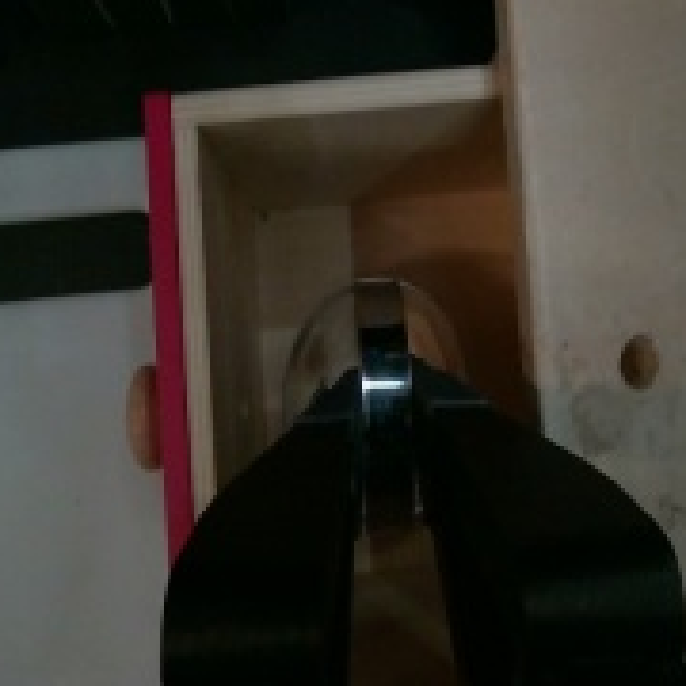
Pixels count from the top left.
What distance is the spot at pixel [546, 329] from the camera at? Measure in metres. Answer: Around 0.123 metres.
Is the spot at pixel [398, 661] at less than 0.2 metres from the camera? Answer: Yes
Along the viewing direction, how far away is the spot at pixel [478, 36]? Measure in metres. Answer: Close to 0.235 metres.
distance camera the spot at pixel [177, 20]
Measure in metres. Answer: Roughly 0.225 metres.
More than 0.1 metres between the camera and the spot at pixel [592, 592]? Answer: No
Camera-wise, the spot at pixel [478, 272] or the spot at pixel [325, 165], which is closer? Answer: Looks like the spot at pixel [325, 165].
Measure how far the spot at pixel [592, 592] and the spot at pixel [398, 661] are from each other. Measure in metres. Answer: My estimate is 0.089 metres.
Based on this photo, what's the distance between the spot at pixel [546, 329] and the spot at pixel [478, 36]? Measure in metres. Answer: The distance is about 0.144 metres.
